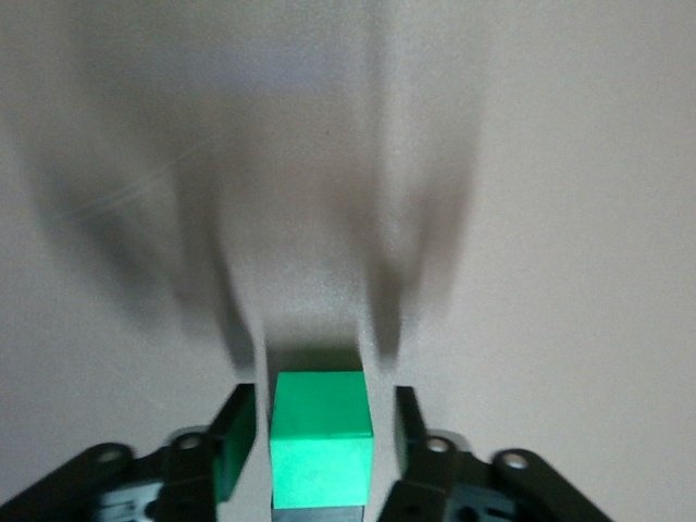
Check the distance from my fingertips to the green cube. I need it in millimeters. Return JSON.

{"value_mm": 38}

